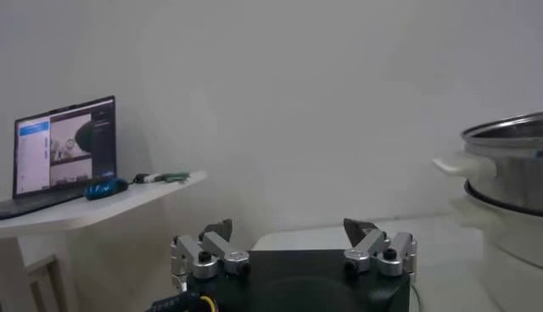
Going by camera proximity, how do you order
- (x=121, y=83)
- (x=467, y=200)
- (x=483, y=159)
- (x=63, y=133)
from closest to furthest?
(x=483, y=159) → (x=467, y=200) → (x=63, y=133) → (x=121, y=83)

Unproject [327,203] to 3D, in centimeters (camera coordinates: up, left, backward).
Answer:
(-11.7, -13.7, -72.1)

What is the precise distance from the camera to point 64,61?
81.0 centimetres

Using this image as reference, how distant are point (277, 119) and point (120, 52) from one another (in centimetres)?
48.3

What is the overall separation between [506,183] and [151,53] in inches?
31.61

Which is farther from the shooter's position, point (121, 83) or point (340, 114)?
point (121, 83)

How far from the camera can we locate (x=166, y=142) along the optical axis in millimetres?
780

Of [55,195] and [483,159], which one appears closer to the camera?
[483,159]

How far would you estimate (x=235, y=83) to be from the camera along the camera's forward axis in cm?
71.9

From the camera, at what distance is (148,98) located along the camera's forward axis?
77.3 cm

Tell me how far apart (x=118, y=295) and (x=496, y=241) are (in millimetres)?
990

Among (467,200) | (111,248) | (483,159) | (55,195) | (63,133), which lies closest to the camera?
(483,159)

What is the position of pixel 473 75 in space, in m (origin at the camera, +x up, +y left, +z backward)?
(0.181, -0.436, -0.605)

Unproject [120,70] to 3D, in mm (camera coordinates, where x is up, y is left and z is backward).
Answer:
(247, 431, -778)

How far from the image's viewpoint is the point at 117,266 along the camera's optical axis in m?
0.859

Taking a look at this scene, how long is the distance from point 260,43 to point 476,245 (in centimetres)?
62.7

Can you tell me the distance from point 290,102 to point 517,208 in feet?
1.664

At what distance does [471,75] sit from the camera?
605 mm

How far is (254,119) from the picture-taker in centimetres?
72.2

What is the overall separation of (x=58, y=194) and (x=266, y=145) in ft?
1.628

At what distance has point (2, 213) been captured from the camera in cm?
47.2

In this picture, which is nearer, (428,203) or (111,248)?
(428,203)

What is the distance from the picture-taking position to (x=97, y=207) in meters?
0.400
